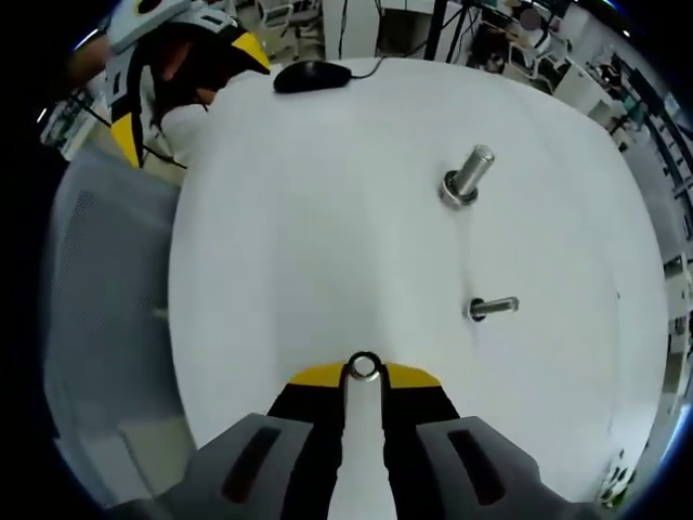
The black mouse at x=312, y=76 has a depth from the camera of 226 mm.
The spot at pixel x=252, y=350 has a depth from the camera of 163 mm.
The spot at pixel x=230, y=275 has a depth from the camera of 179 mm.
The spot at pixel x=400, y=379 has a depth from the camera of 87 mm.
The spot at pixel x=332, y=158 has a depth from the camera of 209 mm.
The spot at pixel x=479, y=117 has a depth from the camera of 236 mm.
